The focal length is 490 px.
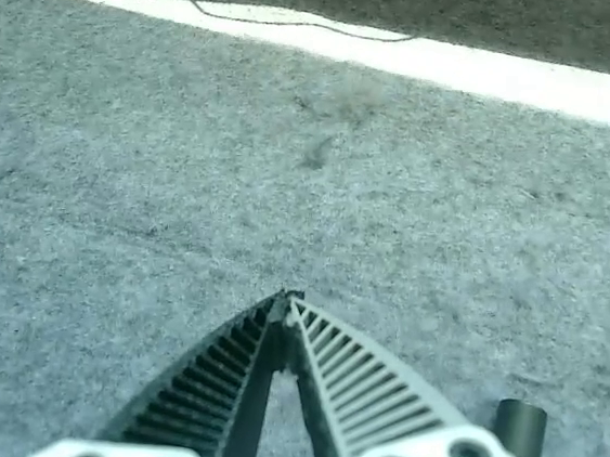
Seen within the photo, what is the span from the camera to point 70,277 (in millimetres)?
230

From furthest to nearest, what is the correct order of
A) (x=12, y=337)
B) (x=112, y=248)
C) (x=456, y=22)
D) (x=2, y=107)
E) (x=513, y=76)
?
1. (x=456, y=22)
2. (x=513, y=76)
3. (x=2, y=107)
4. (x=112, y=248)
5. (x=12, y=337)

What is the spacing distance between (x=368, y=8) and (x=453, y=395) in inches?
10.68

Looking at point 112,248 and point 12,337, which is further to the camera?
point 112,248

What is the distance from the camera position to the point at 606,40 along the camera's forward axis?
0.336m

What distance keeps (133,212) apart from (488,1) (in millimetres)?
292

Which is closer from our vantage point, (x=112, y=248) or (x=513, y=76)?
(x=112, y=248)

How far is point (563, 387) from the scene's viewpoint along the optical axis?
206mm

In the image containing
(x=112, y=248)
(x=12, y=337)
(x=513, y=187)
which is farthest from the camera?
(x=513, y=187)

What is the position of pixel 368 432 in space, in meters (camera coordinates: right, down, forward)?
(0.011, 0.034, 0.081)

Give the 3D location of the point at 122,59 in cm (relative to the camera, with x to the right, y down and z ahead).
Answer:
(-11.6, -10.8, 31.5)

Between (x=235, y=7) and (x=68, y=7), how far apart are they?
115mm

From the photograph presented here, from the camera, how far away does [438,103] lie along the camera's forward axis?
0.979ft

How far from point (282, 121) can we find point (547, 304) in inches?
6.75

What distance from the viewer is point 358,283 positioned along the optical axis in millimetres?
231

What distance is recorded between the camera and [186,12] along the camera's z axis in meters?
0.343

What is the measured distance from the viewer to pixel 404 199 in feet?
0.842

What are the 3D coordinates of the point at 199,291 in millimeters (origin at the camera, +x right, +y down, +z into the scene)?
(-49, 29, 227)

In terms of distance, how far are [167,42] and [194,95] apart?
0.181 ft

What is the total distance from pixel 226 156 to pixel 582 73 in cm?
23.7

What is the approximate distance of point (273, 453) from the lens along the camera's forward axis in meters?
0.190

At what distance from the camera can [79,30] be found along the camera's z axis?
0.330 m

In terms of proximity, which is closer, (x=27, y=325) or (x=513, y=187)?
(x=27, y=325)
